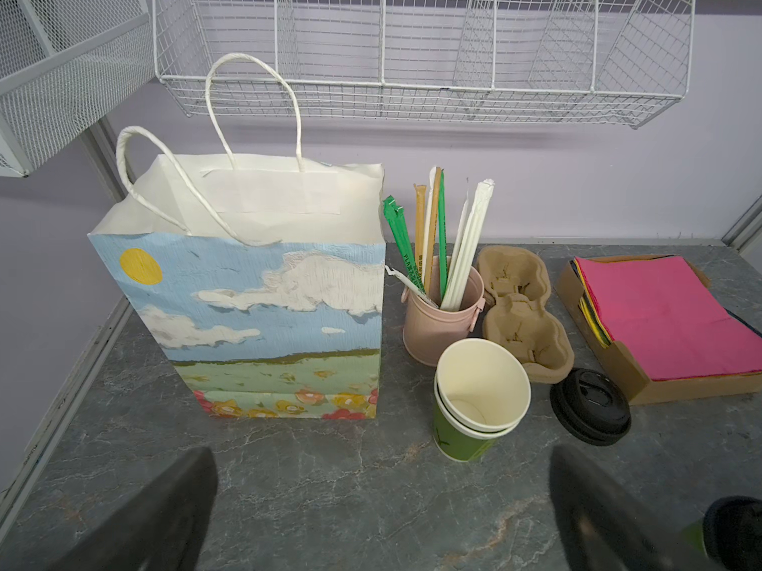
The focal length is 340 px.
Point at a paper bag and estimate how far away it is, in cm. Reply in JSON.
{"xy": [253, 314], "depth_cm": 28.1}
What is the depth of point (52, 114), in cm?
28.1
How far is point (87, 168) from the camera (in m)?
0.524
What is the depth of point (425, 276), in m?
0.454
